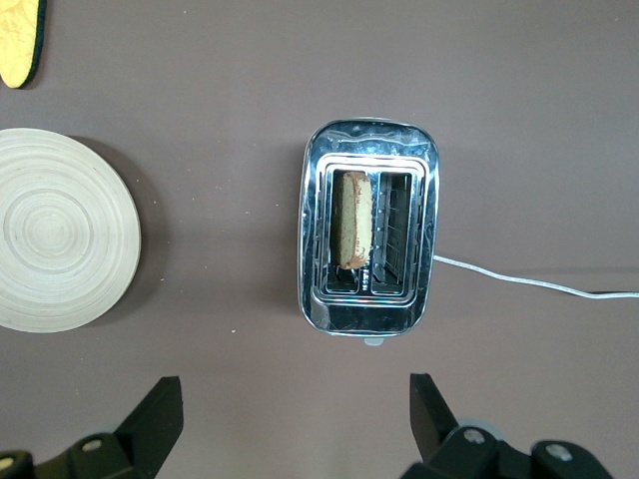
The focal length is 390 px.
> Which lies at the greater depth: the spot at x=332, y=200 or the spot at x=91, y=21?
the spot at x=91, y=21
> Let me know the depth of the spot at x=606, y=239. Report lengths in centimetres.
about 62.5 cm
> How far into the scene is the spot at x=415, y=453, counting from the camera in centimetres?
about 66.9 cm
> Which one is more distant from the lens: the spot at x=439, y=34 or the spot at x=435, y=210?
the spot at x=439, y=34
> How far from the camera would you say the spot at x=324, y=159 is in centimetres?
about 41.8 cm
